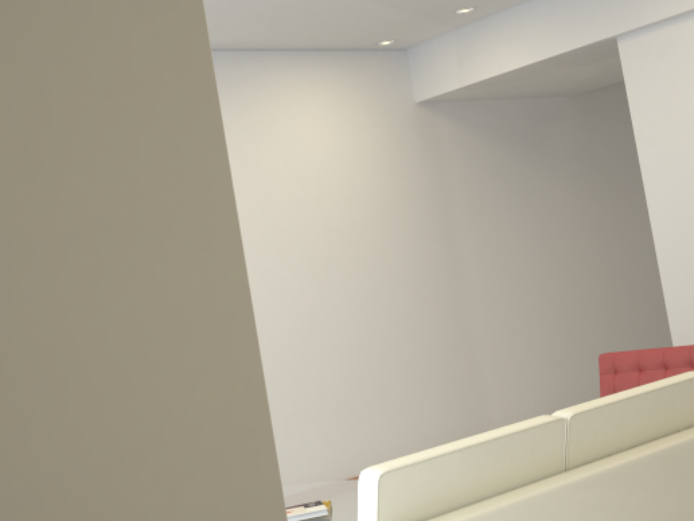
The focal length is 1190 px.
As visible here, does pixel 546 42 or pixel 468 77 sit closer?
pixel 546 42

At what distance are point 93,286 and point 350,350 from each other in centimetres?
762

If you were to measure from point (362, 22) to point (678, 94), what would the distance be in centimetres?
217

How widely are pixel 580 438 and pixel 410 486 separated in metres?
0.72

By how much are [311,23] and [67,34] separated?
23.0 feet

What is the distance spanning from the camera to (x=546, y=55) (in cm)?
823

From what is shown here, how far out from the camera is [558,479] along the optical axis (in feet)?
11.8

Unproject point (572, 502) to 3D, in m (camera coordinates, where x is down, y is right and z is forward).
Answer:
(0.72, 0.67, 3.59)

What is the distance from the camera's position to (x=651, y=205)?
307 inches

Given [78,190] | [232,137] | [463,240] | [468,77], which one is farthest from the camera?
[463,240]

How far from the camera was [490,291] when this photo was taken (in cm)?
955

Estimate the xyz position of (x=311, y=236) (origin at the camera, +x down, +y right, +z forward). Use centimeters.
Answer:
(-18, -25, 851)

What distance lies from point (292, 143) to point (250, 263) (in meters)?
0.96

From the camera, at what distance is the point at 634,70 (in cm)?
778

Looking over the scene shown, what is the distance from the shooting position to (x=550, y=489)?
3.53 metres

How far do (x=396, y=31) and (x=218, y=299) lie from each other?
7.71 meters

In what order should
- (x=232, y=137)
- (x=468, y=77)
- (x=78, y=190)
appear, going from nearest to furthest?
(x=78, y=190)
(x=232, y=137)
(x=468, y=77)

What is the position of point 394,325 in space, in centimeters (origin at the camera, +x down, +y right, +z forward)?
(48, 36, 889)

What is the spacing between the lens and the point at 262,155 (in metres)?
8.33

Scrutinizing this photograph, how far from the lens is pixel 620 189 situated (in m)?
10.8

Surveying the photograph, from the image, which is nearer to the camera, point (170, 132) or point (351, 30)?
point (170, 132)

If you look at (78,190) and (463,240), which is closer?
(78,190)

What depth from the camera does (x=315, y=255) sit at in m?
8.51
